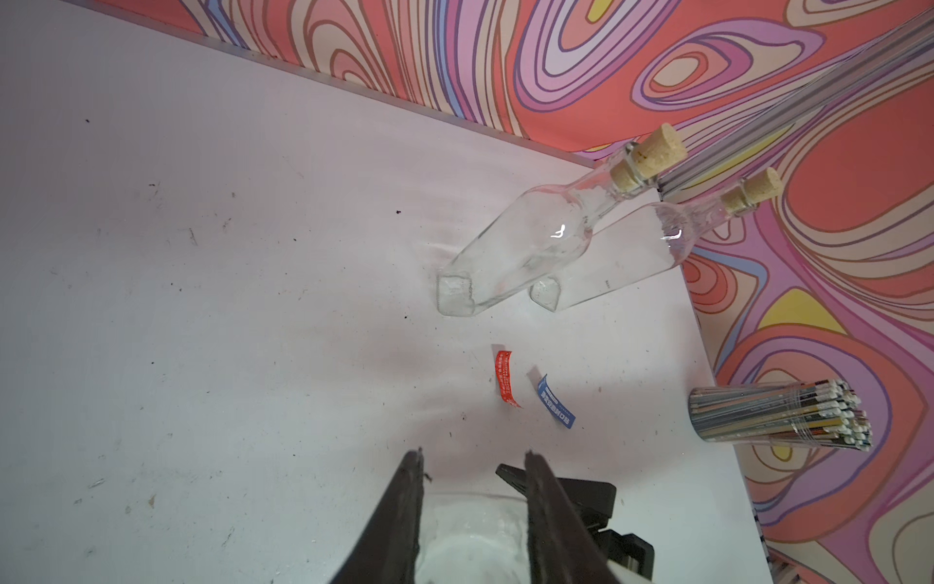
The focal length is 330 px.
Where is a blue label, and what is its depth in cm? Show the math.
Location: (546, 396)
Edges: (539, 381), (570, 427)
Span in the image = √((570 − 539)² + (427 − 381)²) = 55 px
Actual span ≈ 6.9 cm
Depth = focal length × actual span ÷ span in the image = 330 × 6.9 ÷ 55 = 41.4 cm
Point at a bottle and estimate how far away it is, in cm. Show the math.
Location: (540, 234)
Edges: (537, 187), (577, 257)
Span in the image = √((577 − 537)² + (257 − 187)²) = 81 px
Actual span ≈ 5.9 cm
Depth = focal length × actual span ÷ span in the image = 330 × 5.9 ÷ 81 = 24.0 cm
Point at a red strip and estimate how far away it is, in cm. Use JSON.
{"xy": [504, 354], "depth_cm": 41.3}
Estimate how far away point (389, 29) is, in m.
0.40
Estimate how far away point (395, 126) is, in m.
0.45
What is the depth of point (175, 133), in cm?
31.7
